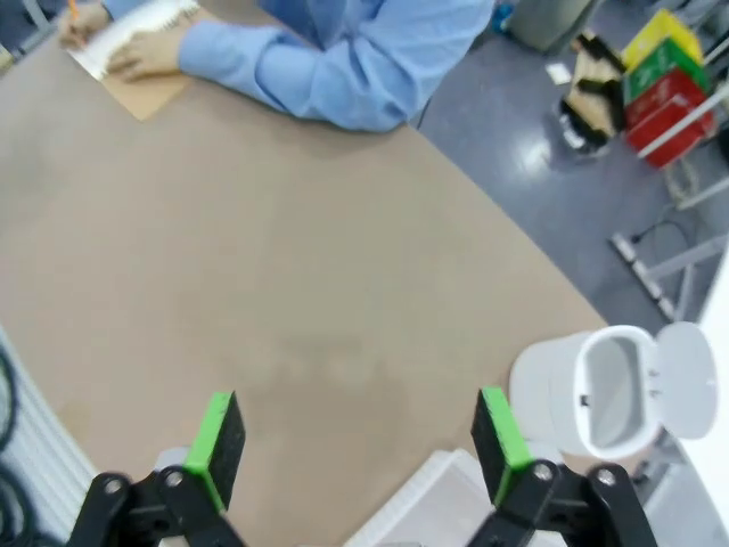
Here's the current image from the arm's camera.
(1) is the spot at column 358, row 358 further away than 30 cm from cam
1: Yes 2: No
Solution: 1
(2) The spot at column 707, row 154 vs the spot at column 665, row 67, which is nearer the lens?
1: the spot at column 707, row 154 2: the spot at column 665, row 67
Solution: 2
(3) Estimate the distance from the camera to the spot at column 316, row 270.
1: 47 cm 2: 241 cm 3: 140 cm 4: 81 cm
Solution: 1
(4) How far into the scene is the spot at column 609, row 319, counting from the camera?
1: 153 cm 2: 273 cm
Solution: 1
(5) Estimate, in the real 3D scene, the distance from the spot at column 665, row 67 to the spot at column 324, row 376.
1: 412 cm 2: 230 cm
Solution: 2
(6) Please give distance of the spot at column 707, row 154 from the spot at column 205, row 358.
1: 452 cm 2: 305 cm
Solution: 2
